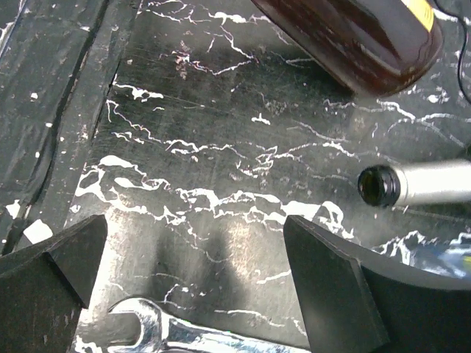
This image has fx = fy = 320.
Would nudging the wrench seen at (171, 334) rightward in the camera's view give it more room from the bottle seen at (372, 40)?
Options: yes | no
no
Which one, the bottle seen at (372, 40) or the wrench seen at (171, 334), is not the leftmost of the two?
Options: the bottle | the wrench
the bottle
